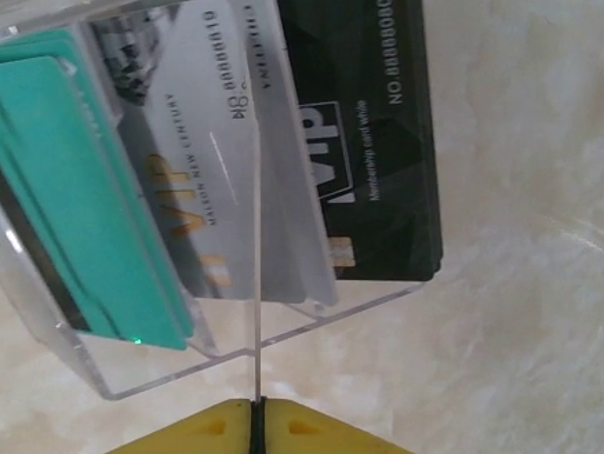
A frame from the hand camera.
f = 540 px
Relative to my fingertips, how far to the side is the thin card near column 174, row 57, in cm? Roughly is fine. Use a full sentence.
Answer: Seen from the wrist camera, the thin card near column 174, row 57 is offset from the fingertips by 2 cm left.
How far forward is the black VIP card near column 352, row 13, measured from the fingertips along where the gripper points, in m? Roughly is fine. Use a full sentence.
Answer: The black VIP card near column 352, row 13 lies ahead of the gripper tips, along the gripper axis, by 0.06 m.
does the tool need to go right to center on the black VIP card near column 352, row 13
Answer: Yes
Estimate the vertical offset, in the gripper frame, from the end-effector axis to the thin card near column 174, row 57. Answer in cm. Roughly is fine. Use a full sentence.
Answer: The TCP, moving up or down in the tool frame to center on the thin card near column 174, row 57, needs to go 5 cm up.
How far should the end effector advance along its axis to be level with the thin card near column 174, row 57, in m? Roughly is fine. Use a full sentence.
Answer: Measured along the approach axis, the fingertips are short of the thin card near column 174, row 57 by 0.06 m.
